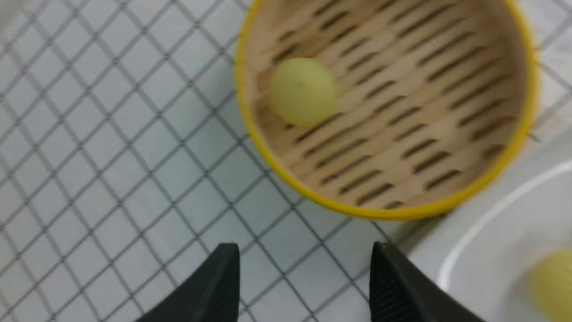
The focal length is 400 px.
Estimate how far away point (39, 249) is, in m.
0.46
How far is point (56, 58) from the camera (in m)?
0.48
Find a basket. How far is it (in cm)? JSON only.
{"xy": [427, 58], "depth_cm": 33.2}
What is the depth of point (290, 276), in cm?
36.9
